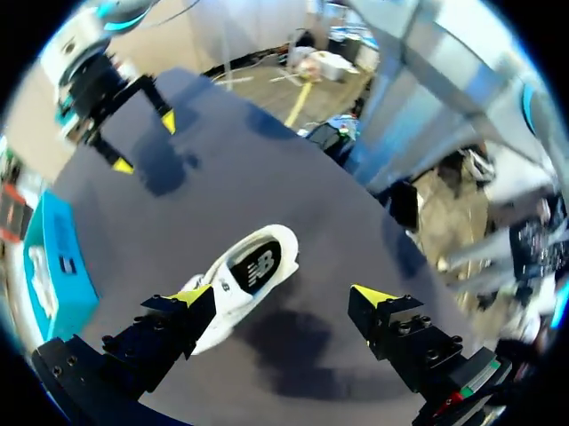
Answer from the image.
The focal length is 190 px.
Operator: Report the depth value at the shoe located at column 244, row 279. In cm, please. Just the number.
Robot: 26.4
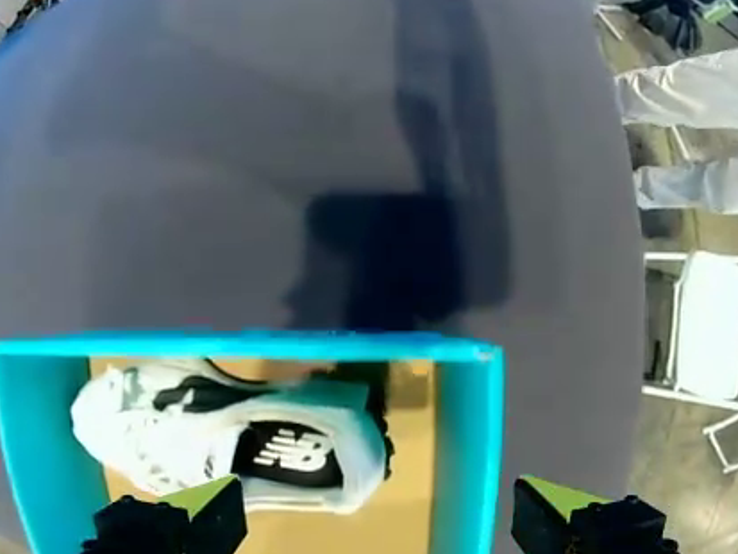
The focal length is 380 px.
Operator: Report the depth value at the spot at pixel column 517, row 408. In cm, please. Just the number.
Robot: 31.9
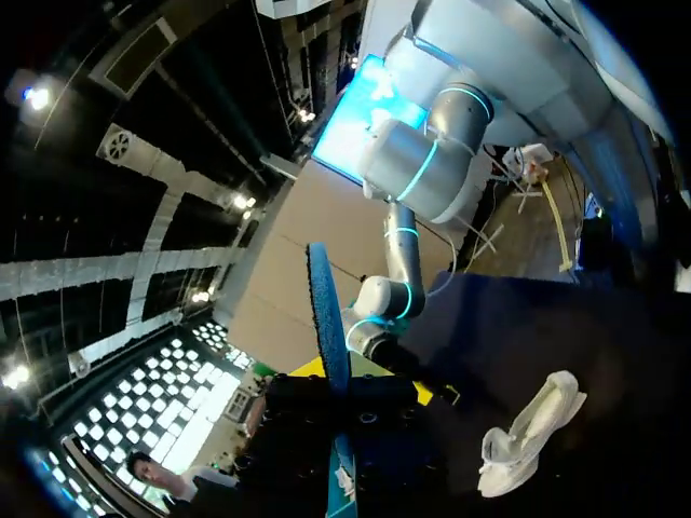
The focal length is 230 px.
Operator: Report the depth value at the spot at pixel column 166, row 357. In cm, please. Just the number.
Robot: 517.7
